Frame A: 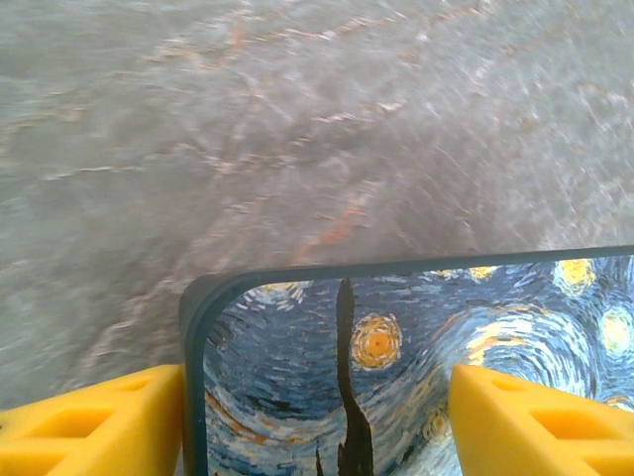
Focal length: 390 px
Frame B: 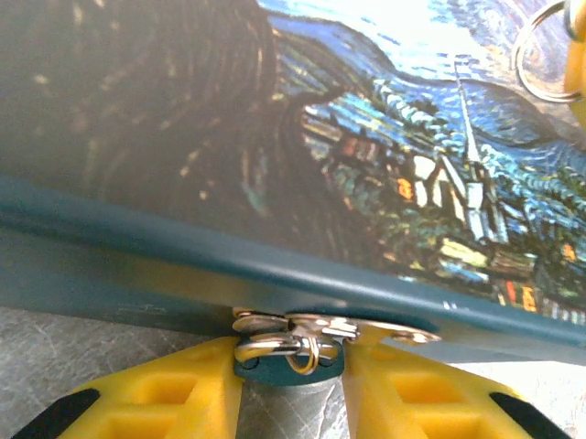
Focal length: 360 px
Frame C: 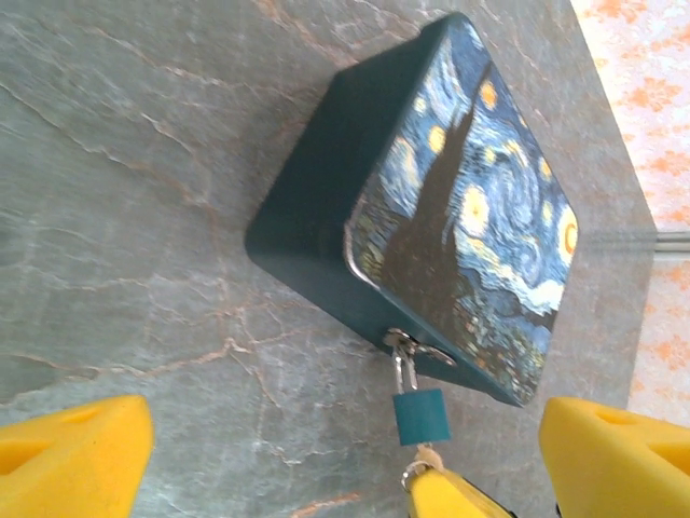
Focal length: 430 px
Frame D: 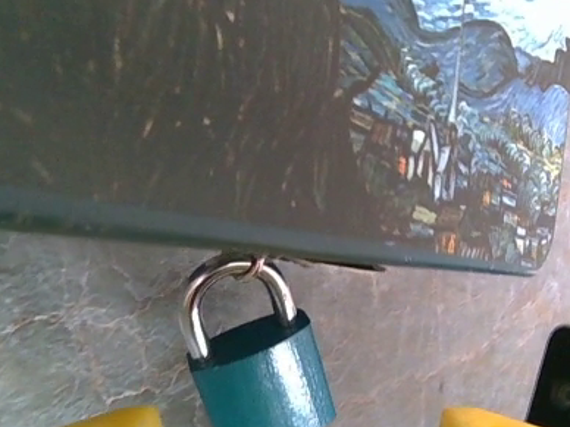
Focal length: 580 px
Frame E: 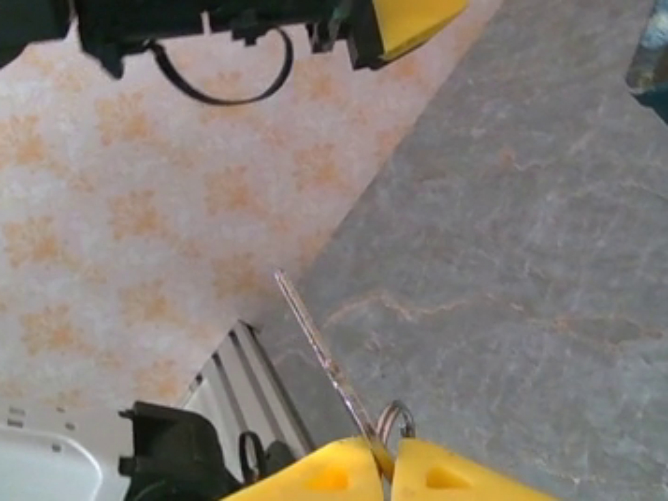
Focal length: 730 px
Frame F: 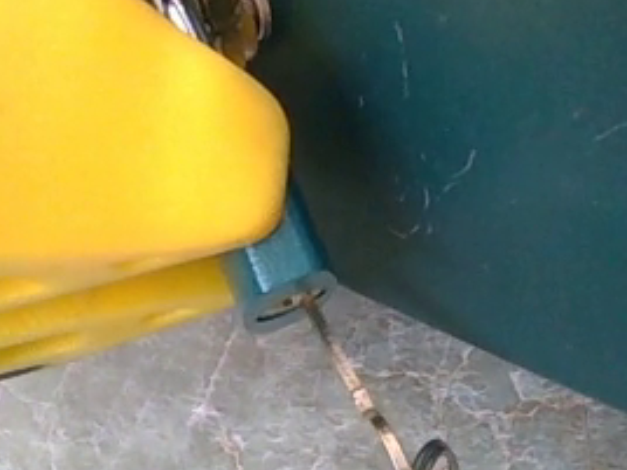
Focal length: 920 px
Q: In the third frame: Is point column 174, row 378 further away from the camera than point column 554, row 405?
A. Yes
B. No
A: A
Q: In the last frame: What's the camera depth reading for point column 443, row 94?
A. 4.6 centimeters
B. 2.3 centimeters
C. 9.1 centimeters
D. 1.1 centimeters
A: C
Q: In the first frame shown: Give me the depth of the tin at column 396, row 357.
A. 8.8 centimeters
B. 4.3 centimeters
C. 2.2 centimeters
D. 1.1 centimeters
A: A
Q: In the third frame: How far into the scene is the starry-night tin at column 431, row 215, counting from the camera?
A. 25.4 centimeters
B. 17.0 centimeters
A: B
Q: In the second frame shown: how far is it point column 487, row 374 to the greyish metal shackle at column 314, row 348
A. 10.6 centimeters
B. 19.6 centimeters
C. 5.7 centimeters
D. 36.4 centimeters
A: A
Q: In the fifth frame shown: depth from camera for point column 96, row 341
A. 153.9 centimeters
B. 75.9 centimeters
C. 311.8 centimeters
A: B
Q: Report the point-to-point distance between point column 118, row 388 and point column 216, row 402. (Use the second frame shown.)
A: 1.8 centimeters.
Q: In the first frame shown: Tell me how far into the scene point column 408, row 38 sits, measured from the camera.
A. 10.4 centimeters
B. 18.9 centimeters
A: B
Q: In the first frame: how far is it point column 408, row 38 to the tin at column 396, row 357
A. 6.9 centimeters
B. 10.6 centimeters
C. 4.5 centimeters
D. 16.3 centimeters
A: D
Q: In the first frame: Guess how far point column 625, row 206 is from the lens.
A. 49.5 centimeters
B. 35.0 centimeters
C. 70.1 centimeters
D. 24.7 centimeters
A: D
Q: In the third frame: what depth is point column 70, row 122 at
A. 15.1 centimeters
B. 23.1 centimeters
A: A
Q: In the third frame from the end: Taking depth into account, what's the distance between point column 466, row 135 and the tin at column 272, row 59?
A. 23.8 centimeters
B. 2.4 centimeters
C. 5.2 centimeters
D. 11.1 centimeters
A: C
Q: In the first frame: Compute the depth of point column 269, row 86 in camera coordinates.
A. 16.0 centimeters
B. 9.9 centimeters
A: A
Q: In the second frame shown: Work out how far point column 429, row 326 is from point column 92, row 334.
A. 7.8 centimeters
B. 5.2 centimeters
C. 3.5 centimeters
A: A
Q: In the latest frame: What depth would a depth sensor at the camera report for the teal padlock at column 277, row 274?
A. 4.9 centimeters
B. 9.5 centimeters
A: B
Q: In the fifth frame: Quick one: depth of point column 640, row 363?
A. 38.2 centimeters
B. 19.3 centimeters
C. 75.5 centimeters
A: A
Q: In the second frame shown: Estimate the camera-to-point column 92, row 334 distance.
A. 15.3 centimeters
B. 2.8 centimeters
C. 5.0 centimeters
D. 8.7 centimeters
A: D
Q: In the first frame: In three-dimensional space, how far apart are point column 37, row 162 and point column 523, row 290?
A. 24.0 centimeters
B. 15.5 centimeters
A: B
